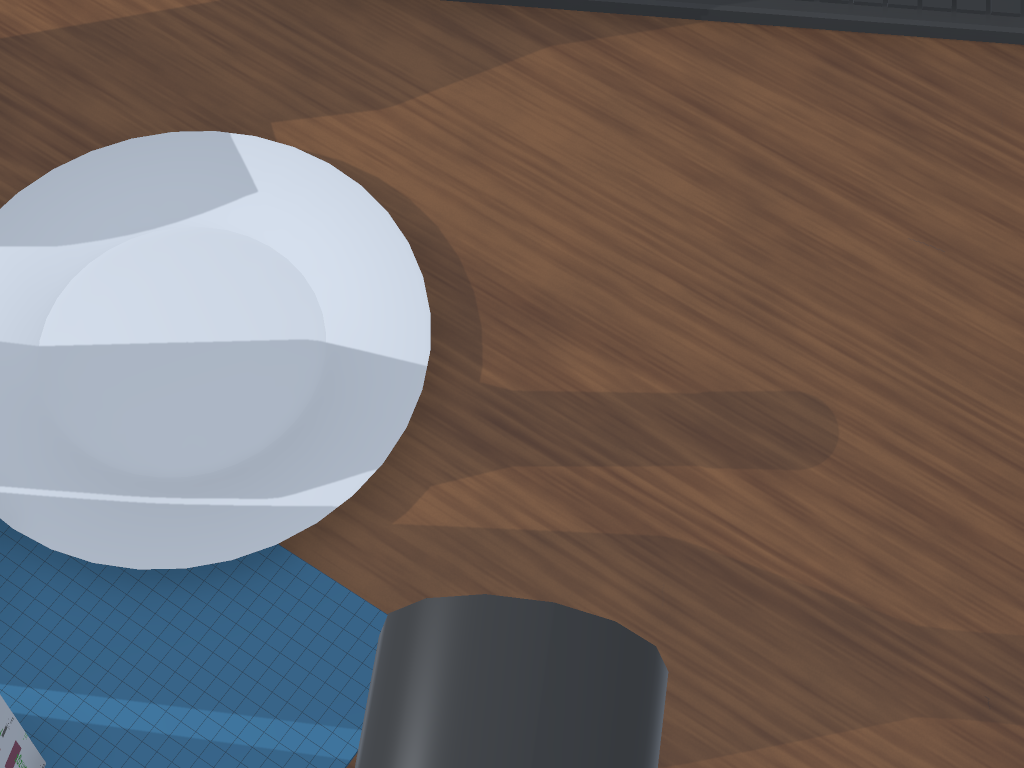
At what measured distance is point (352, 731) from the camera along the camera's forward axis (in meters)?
0.965

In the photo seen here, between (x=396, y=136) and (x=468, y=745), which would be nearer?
(x=468, y=745)

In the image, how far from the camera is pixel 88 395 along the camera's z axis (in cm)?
104.9

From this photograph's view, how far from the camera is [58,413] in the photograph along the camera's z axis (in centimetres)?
104.4

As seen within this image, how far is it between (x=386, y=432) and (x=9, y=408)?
192mm

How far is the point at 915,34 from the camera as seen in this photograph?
1.154 m

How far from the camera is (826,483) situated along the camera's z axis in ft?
3.365

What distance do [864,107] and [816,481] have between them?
0.233 meters

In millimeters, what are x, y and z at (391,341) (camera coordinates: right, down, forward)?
(-61, -22, 1052)

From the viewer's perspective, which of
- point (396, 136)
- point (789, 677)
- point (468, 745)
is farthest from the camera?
point (396, 136)

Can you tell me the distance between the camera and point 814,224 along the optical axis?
109.9 centimetres

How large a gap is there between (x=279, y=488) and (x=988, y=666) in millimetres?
352

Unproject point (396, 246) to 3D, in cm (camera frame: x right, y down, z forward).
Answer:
(-6.0, -7.2, 107.7)

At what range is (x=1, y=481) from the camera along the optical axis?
101.6cm

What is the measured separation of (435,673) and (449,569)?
43.2 centimetres

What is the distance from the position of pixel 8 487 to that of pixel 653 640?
1.065 ft

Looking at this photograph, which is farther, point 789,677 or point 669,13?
point 669,13

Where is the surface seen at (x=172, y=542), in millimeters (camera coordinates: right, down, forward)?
(-164, 77, 998)

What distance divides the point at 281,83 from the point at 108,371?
0.202 m

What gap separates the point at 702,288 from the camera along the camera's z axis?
3.547ft

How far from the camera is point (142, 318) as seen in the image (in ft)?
3.511

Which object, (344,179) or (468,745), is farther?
(344,179)

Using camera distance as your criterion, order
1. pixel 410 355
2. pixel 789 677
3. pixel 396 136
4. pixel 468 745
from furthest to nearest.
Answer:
pixel 396 136 > pixel 410 355 > pixel 789 677 > pixel 468 745
